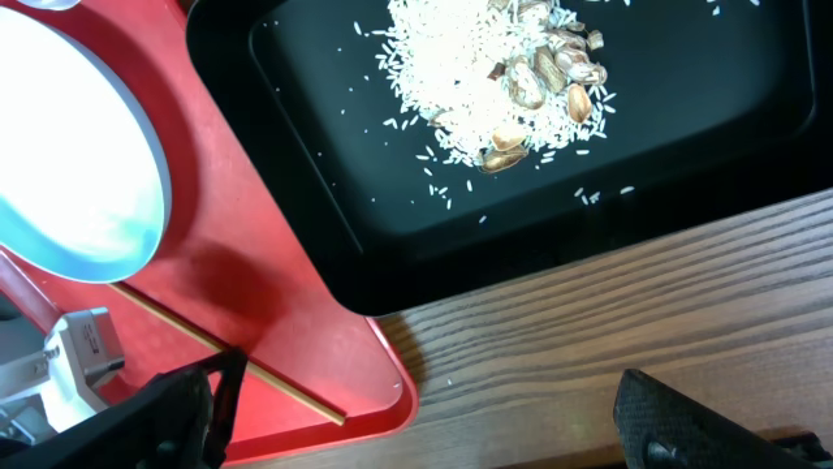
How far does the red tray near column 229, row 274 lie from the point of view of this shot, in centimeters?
31.1 cm
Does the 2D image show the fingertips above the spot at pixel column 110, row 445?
yes
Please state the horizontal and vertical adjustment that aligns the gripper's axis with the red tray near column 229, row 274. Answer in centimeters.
13.6 cm left / 8.5 cm down
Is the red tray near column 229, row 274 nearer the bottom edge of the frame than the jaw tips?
no
